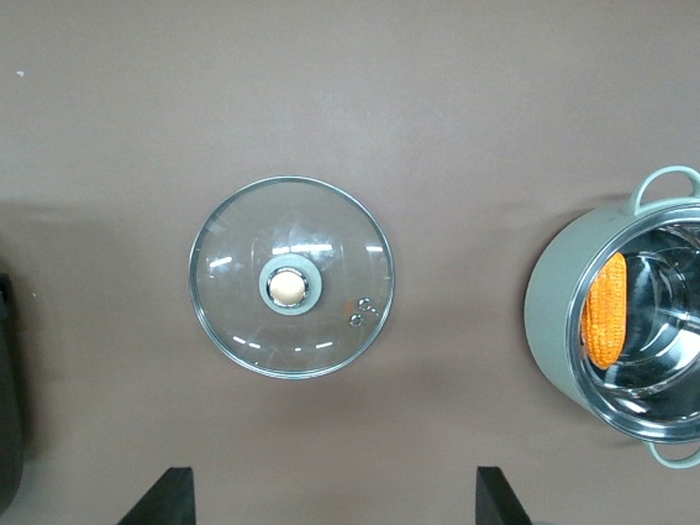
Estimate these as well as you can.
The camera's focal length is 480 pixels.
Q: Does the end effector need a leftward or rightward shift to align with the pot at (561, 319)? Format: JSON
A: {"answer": "right"}
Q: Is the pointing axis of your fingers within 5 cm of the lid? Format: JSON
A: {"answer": false}
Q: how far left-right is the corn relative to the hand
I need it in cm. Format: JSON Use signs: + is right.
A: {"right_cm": 26.0}
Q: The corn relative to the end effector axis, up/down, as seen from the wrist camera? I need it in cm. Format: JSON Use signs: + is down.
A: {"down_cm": -1.7}
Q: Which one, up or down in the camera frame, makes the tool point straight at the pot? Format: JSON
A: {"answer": "up"}
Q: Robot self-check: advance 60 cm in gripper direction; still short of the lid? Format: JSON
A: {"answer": false}
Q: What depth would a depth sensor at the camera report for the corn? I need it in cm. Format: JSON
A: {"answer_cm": 50.0}
